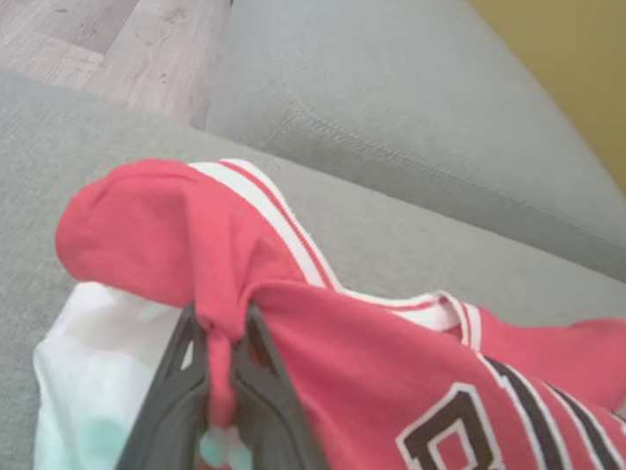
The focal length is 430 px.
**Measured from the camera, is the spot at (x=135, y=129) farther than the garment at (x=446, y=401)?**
Yes.

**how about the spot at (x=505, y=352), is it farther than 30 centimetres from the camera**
No.

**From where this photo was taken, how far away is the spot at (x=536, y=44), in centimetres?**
I'd say 106.2 centimetres.

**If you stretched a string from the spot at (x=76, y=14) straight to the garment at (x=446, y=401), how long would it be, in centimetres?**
Just about 125.8 centimetres.

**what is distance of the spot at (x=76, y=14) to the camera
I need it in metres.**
I'd estimate 1.026 metres.

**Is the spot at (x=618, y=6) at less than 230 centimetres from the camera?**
Yes.

